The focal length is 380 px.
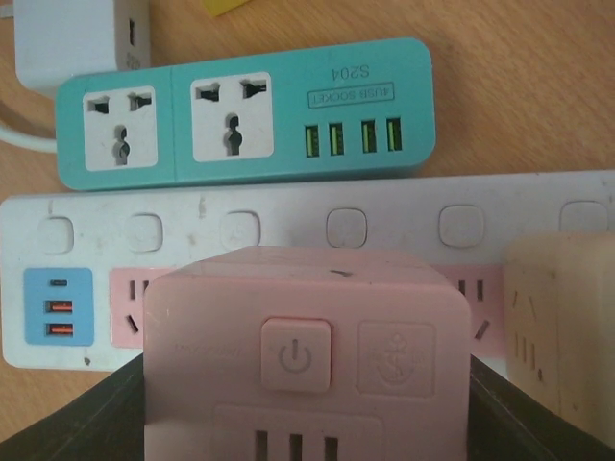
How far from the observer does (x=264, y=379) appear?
0.216 feet

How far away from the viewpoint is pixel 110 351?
6.27 inches

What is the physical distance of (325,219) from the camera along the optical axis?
0.477ft

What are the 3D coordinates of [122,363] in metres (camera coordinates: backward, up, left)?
(-0.158, -0.057, 0.077)

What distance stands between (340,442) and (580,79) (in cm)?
17.6

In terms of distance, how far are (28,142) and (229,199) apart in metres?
0.116

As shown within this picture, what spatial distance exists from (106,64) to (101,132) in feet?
0.097

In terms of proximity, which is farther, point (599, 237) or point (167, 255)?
point (167, 255)

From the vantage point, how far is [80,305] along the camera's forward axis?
16.1 cm

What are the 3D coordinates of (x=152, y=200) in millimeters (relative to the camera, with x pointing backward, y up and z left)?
(-156, 11, 63)

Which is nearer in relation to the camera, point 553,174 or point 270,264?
point 270,264

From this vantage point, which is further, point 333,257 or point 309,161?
point 309,161

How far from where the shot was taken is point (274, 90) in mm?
148

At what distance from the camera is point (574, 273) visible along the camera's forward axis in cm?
8.6

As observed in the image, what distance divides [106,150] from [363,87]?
0.109 metres

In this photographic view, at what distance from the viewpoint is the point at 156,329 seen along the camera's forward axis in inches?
2.71

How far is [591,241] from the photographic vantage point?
8.6 cm
